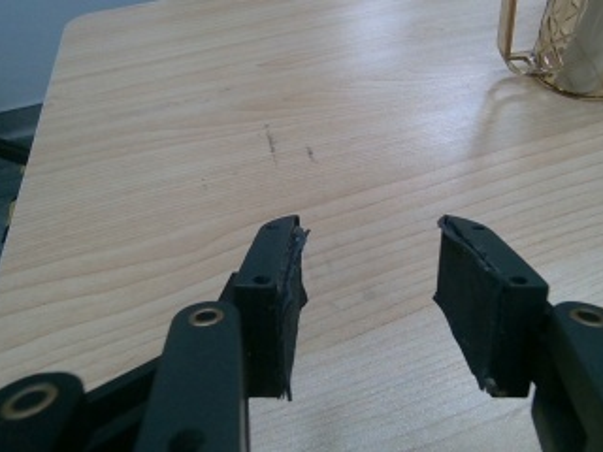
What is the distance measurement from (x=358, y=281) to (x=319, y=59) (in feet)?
0.672

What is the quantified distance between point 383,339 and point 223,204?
0.112m

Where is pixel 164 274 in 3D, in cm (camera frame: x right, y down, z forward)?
(-6.4, 2.3, 19.7)

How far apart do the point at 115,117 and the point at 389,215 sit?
206 millimetres

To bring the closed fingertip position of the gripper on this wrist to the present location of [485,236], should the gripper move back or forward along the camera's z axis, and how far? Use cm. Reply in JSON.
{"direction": "back", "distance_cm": 2.2}

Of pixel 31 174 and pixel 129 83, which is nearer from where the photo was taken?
pixel 31 174

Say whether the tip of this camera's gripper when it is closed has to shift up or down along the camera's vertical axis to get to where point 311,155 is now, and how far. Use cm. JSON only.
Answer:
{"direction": "up", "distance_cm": 4.9}

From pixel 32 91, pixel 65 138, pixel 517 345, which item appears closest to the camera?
pixel 517 345

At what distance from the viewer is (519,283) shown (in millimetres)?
75

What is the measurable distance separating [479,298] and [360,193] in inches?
5.47

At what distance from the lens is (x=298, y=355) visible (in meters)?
0.163

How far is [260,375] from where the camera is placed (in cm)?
8.1

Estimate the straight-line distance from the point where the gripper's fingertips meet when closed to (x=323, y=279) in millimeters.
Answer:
74

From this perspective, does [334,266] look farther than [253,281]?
Yes

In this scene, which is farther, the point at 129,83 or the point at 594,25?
the point at 129,83

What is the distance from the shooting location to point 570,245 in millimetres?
180

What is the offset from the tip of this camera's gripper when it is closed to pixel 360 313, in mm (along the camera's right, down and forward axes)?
(8, 29, 58)

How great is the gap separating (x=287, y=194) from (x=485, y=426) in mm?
141

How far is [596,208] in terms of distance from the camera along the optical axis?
0.629ft

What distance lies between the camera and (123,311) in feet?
0.611

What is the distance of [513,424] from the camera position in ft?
0.445

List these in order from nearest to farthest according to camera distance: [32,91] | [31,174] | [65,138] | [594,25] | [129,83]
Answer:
1. [594,25]
2. [31,174]
3. [65,138]
4. [129,83]
5. [32,91]

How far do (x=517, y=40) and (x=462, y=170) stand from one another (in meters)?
0.163

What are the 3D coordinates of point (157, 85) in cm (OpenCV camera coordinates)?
(-10.8, -10.6, 31.4)

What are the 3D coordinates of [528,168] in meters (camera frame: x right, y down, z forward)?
(0.124, -0.031, 0.215)

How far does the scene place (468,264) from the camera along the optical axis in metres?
0.087

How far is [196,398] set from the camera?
55mm
